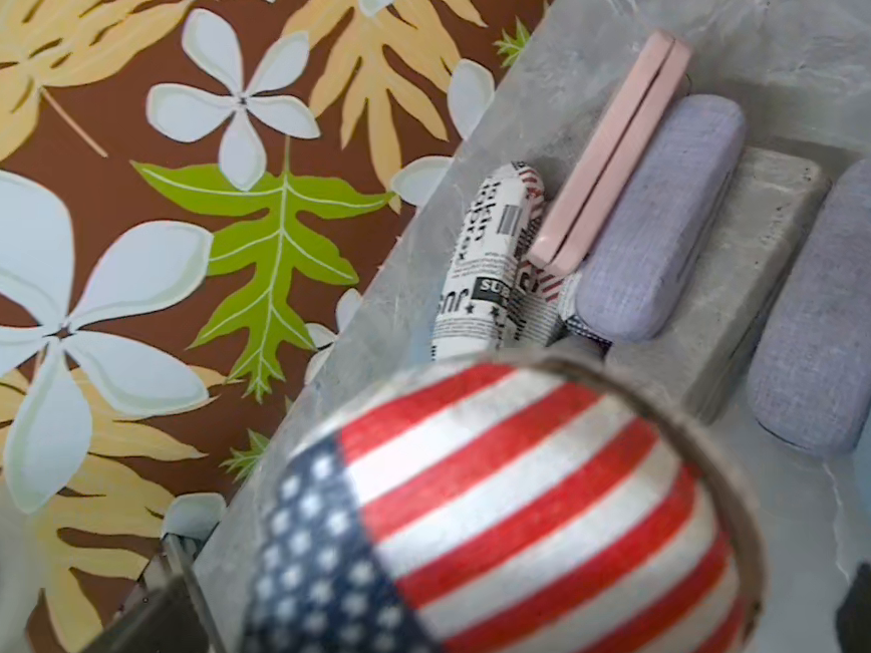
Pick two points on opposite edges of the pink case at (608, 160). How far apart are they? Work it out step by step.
Physical size ≈ 16.1 cm
Endpoints: (545, 269), (678, 40)
Size in pixels = √((678 - 545)² + (269 - 40)²) = 265 px
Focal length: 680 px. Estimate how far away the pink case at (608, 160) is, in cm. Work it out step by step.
Distance = focal length · physical size / size in pixels = 680 · 16.1 / 265 = 41.3 cm
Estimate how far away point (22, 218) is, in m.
0.517
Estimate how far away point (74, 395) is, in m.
0.572
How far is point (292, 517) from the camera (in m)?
0.077
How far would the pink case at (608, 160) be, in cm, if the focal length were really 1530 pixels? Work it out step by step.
Distance = focal length · physical size / size in pixels = 1530 · 16.1 / 265 = 93.0 cm
